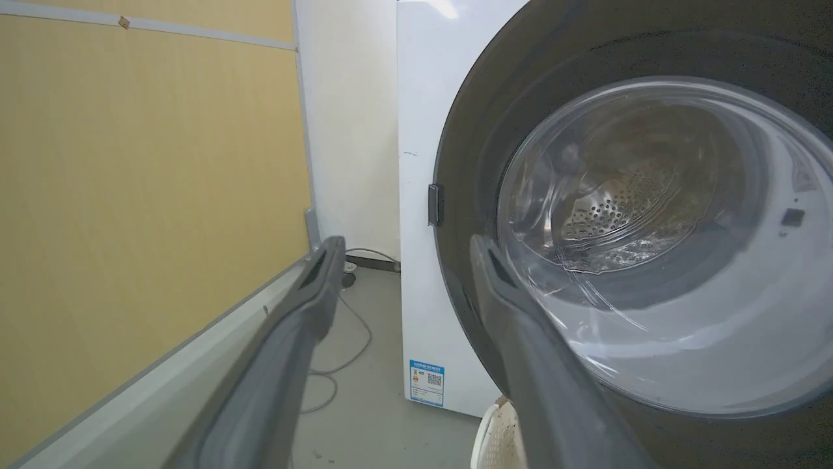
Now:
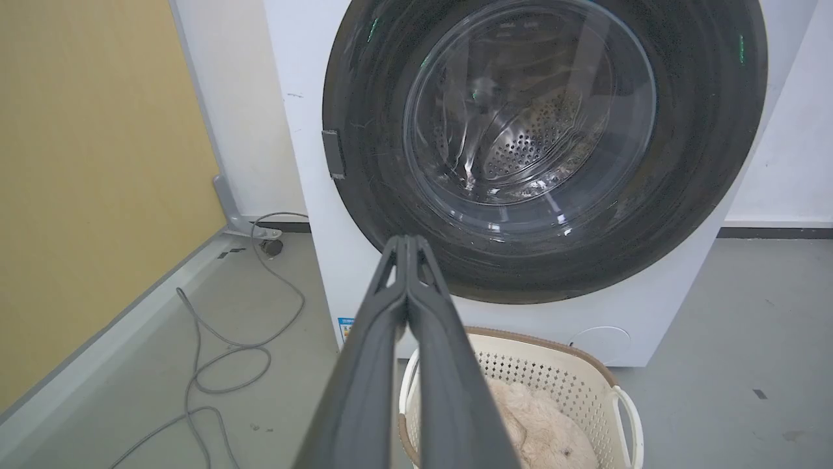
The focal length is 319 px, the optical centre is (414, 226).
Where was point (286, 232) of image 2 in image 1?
[360, 266]
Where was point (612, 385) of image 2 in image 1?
out of view
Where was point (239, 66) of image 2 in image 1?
[342, 118]
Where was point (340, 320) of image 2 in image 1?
[411, 363]
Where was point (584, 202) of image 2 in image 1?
[679, 274]
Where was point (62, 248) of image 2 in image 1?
[182, 260]
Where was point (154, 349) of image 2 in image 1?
[235, 360]
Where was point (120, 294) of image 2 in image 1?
[217, 305]
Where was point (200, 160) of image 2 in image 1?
[297, 195]
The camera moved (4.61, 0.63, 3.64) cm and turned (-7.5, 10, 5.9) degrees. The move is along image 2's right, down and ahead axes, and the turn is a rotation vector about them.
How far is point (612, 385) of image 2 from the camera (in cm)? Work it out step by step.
In image 1: out of view, so can't triangulate
Depth ≈ 44.3 cm
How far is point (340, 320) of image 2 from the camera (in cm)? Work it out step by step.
In image 1: (411, 363)
Lens distortion: small
With the camera's turn undone = (411, 363) rotated by (7.5, -10, -5.9) degrees = (368, 320)
Disparity in x = 368 − 340 = 28 px
Pixels from centre = 368 − 414 = -46 px
Depth = (focal length × move right − pixels from centre × move ahead) / disparity = (319 × 4.61 − (-46) × 3.64) / 28 = (1470.59 − (-167.44)) / 28 = 1638.03 / 28 = 58.5 cm
